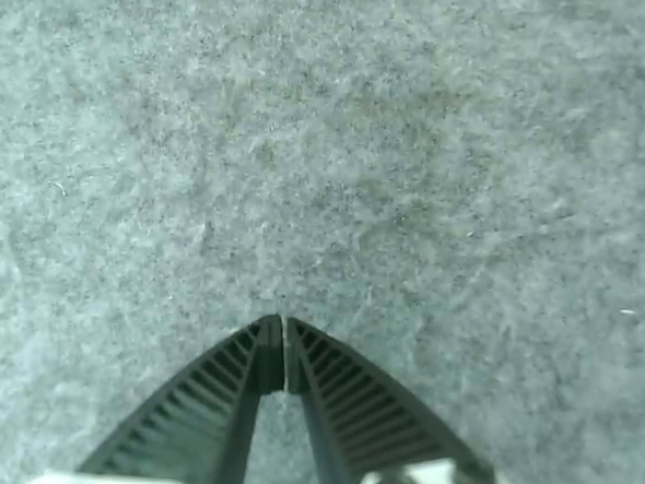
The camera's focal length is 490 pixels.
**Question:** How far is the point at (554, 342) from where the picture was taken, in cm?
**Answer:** 15.9 centimetres

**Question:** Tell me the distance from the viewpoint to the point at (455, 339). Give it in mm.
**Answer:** 157 millimetres

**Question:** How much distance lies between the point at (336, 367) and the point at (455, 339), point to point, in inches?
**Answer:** 2.4 inches

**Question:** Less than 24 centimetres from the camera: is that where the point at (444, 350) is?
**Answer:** yep

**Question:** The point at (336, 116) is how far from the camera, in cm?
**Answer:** 17.4 centimetres

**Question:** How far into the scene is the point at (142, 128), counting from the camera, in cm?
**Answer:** 16.7 centimetres

